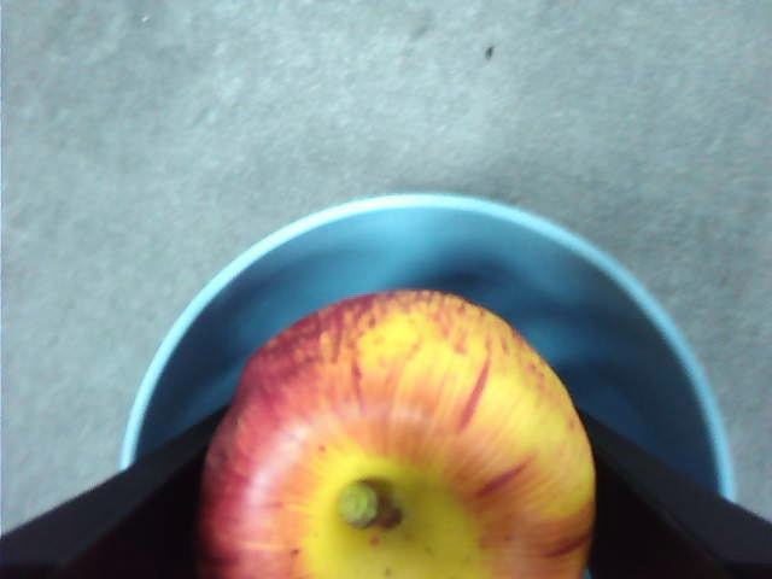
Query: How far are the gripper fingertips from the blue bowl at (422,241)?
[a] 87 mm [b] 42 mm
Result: b
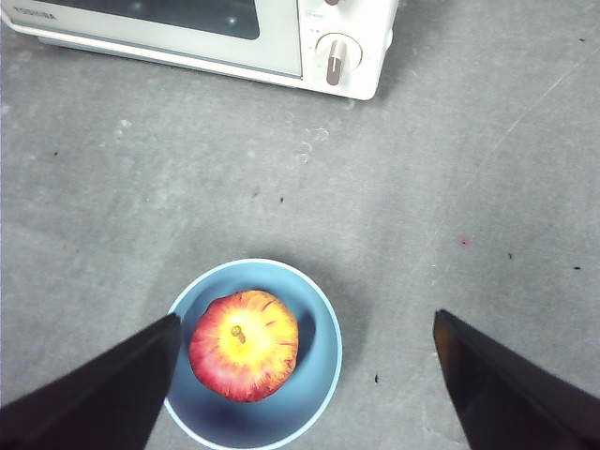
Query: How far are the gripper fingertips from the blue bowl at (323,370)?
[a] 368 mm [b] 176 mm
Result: b
